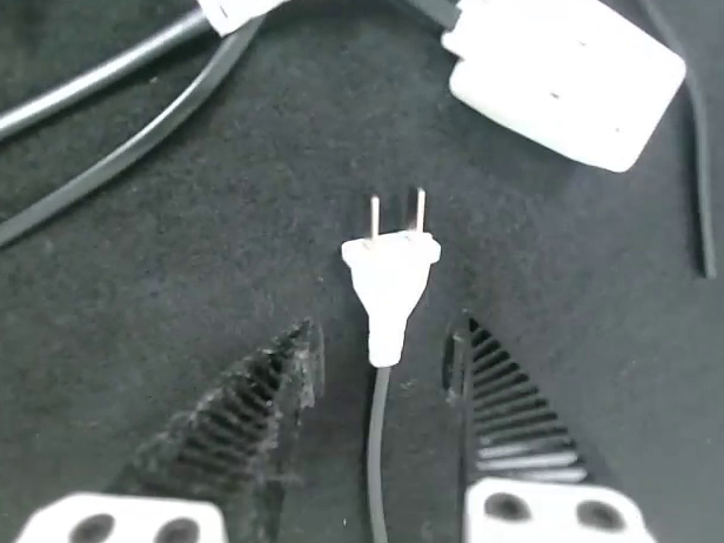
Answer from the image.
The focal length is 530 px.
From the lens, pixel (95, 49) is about 4.4 inches away.
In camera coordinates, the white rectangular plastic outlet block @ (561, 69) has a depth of 5.1 inches.
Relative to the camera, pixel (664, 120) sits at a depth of 6.7 inches.
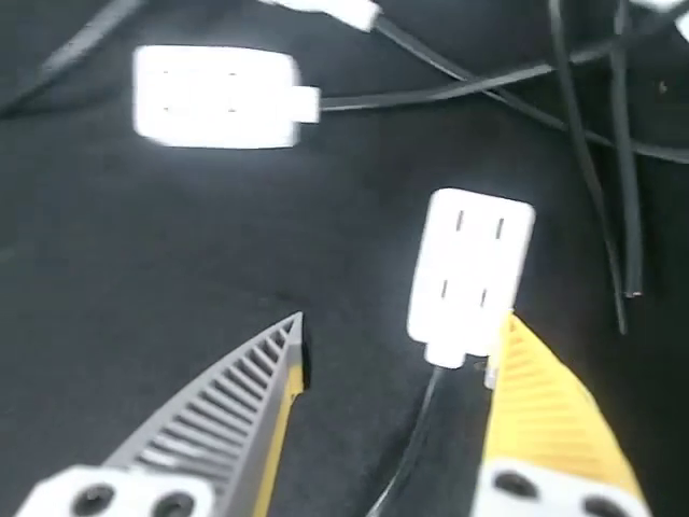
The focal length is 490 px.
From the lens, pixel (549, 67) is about 5.9 inches away.
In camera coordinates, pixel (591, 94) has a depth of 6.3 inches.
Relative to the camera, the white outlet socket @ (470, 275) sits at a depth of 5.9 inches.
